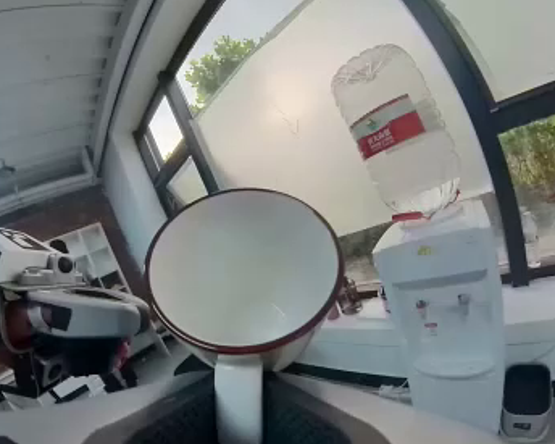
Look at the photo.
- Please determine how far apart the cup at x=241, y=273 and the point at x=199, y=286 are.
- 1.8 cm
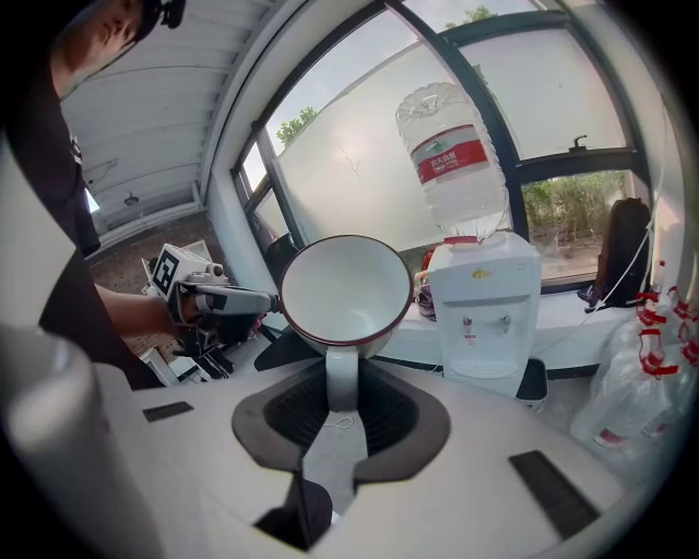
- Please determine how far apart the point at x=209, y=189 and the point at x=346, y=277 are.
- 339.5 cm
